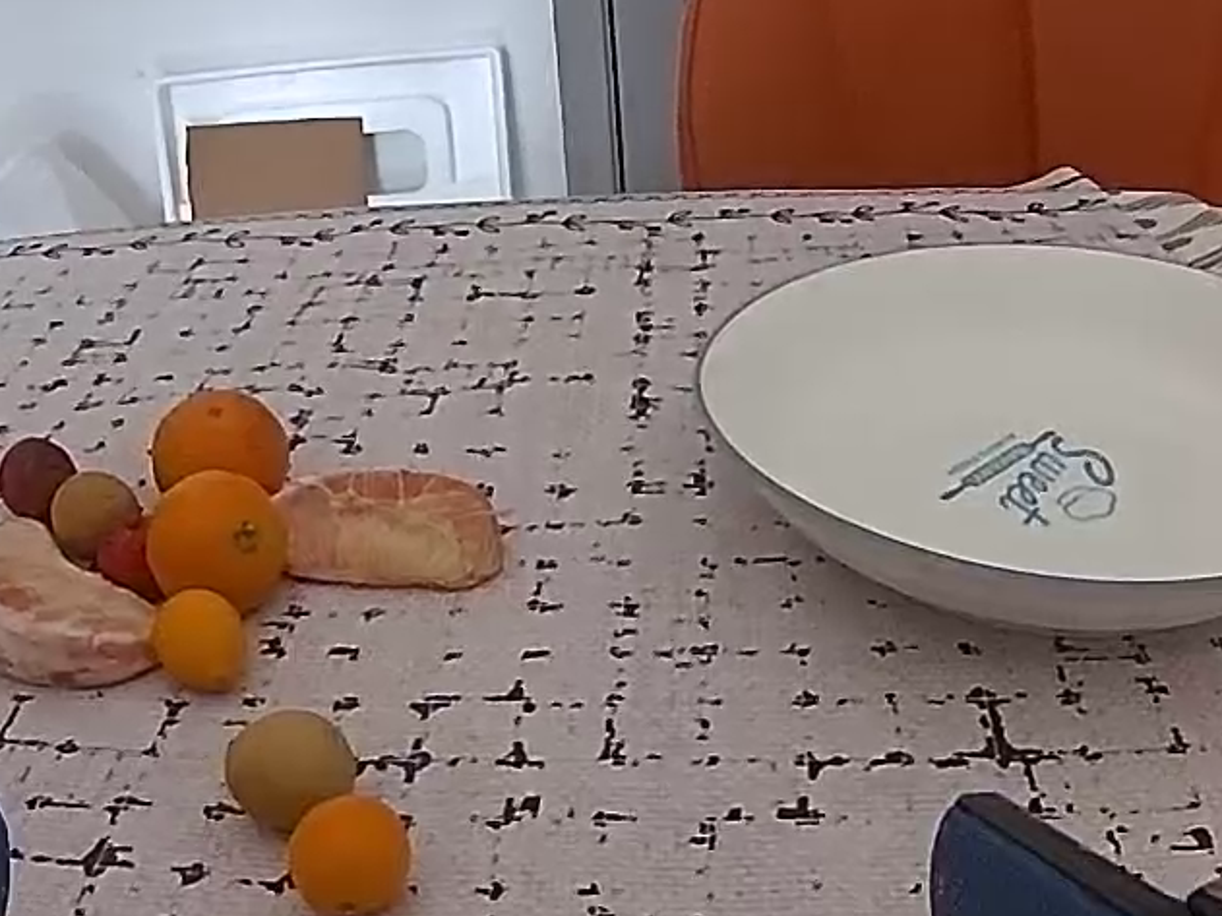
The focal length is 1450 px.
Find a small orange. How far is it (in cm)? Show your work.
Position in the image: (210, 533)
Edge pixels: (146, 524), (285, 549)
Apparent size = sqrt((285 - 146)**2 + (549 - 524)**2) = 141 px
Real size ~ 3.8 cm
Depth = focal length * real size / apparent size = 1450 * 3.8 / 141 = 39.1 cm
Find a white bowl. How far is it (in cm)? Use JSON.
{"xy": [1006, 428], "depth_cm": 42.0}
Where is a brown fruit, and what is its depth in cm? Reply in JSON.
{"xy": [91, 508], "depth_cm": 41.0}
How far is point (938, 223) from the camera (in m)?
0.586
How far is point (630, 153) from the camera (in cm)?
184.8
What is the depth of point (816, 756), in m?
0.311
